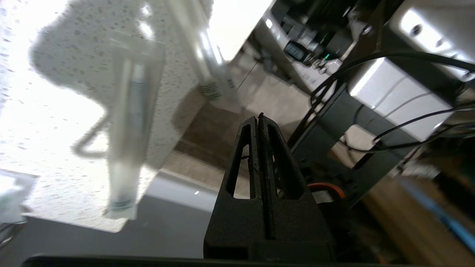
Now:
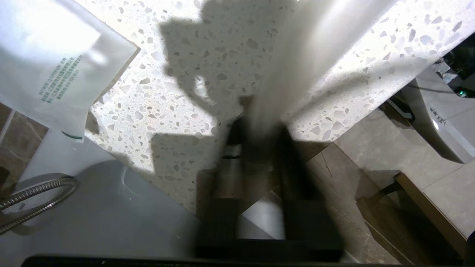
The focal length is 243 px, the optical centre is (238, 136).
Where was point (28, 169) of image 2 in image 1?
out of view
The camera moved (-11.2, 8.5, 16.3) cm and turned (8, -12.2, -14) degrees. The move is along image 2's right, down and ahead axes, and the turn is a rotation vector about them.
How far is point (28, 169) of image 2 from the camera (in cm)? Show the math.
In image 1: out of view, so can't triangulate
Depth by eye ≈ 43.6 cm
